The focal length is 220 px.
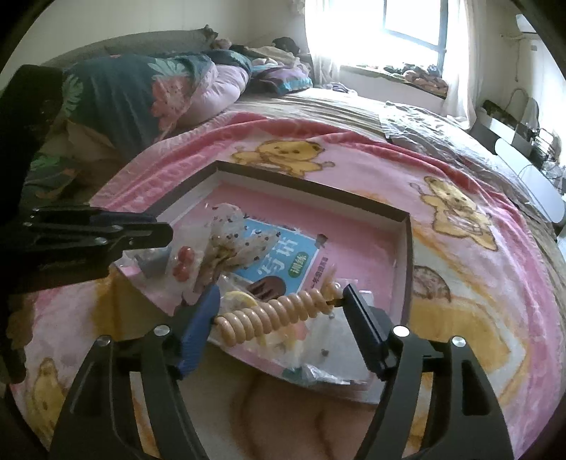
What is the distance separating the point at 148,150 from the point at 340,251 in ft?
1.413

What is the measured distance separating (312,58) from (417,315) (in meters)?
2.578

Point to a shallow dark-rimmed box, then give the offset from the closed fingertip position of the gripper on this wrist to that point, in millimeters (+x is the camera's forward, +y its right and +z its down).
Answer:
[406,247], offset (83, 139, -20)

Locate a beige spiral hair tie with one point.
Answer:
(276, 311)

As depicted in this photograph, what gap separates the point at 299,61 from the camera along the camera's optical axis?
1.654 meters

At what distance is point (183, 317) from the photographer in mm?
82

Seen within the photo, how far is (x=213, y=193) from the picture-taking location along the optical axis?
12.73 inches

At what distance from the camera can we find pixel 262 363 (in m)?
0.125

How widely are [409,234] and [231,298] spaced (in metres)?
0.203

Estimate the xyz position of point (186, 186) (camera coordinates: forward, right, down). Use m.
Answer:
(0.290, -0.137, -0.067)

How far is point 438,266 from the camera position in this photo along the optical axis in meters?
0.226

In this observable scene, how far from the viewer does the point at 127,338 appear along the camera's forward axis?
6.13 inches

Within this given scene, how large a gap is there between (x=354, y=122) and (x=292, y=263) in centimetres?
65.7

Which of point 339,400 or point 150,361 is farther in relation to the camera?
point 339,400

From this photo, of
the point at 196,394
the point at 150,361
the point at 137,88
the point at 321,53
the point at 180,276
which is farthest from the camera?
the point at 321,53

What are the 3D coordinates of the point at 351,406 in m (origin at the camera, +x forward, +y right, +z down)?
(0.126, 0.057, 0.140)

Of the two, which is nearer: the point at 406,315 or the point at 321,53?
the point at 406,315

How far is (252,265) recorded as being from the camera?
22.5 centimetres

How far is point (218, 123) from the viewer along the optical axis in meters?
0.515
